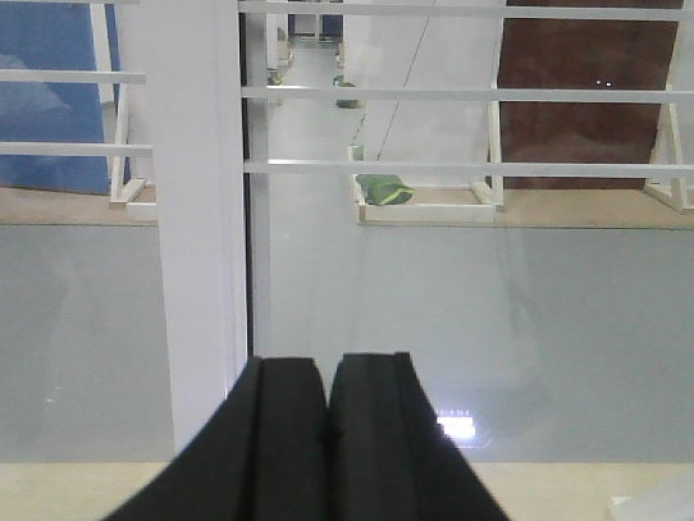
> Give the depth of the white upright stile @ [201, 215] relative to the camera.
Approximately 55.8 cm.
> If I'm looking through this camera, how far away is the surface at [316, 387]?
Approximately 10.2 cm.
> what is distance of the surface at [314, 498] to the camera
Approximately 8.0 cm.
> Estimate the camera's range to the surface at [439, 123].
Approximately 54.9 cm.
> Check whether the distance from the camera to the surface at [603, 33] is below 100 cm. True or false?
True.
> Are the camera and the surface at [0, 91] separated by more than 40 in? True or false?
False.
